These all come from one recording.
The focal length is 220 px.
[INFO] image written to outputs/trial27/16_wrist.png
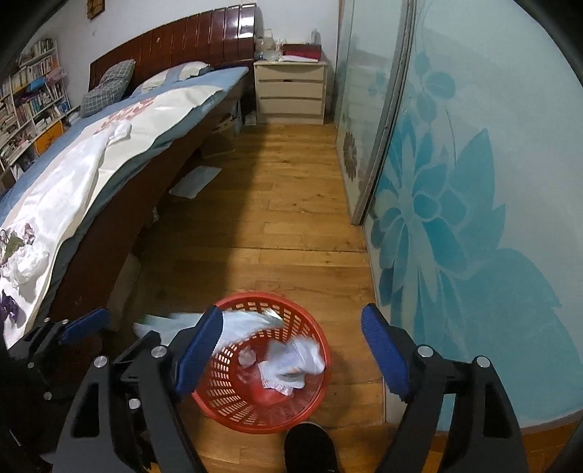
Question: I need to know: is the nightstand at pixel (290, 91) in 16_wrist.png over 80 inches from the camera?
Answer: Nope

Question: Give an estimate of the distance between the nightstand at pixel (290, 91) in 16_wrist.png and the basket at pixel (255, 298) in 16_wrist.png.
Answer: 56.3 inches

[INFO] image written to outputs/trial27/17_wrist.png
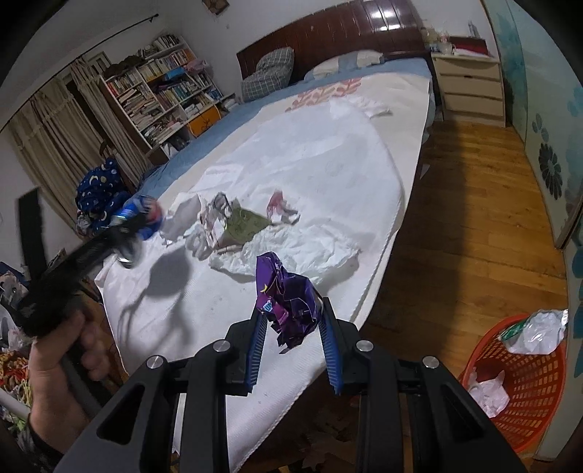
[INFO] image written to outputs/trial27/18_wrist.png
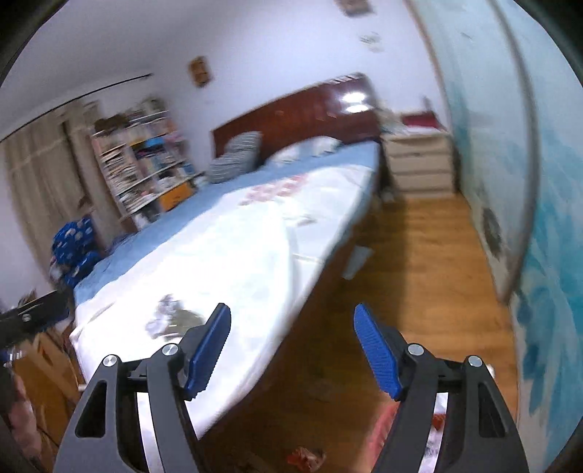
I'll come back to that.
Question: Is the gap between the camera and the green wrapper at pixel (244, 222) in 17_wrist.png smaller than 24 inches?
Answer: Yep

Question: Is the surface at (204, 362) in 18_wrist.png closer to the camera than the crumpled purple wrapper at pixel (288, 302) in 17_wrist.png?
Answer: Yep

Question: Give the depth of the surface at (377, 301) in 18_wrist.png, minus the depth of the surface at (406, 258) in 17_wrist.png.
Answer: 7.0 inches

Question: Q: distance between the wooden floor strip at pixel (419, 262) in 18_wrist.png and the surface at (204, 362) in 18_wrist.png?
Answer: 42.7 inches

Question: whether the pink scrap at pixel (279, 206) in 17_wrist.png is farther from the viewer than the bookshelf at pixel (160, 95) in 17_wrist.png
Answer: Nope

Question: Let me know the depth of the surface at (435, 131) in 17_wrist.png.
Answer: 40.5 inches

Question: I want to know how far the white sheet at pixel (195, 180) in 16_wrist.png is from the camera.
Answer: 40.3 inches

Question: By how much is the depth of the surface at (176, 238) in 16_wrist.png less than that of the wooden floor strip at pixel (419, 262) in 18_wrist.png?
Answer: 5.4 inches

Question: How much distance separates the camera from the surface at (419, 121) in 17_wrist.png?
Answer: 13.4 inches

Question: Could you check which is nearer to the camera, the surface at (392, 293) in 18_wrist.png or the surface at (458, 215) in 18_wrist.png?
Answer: The surface at (392, 293) in 18_wrist.png

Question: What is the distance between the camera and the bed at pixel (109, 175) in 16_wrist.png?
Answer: 11.7 inches

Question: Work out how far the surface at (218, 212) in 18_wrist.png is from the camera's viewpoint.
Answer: 41.2 inches

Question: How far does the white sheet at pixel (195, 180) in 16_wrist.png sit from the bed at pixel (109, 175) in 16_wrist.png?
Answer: 30.3 inches

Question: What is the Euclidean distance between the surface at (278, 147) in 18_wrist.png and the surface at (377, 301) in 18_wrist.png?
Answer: 62.7 inches

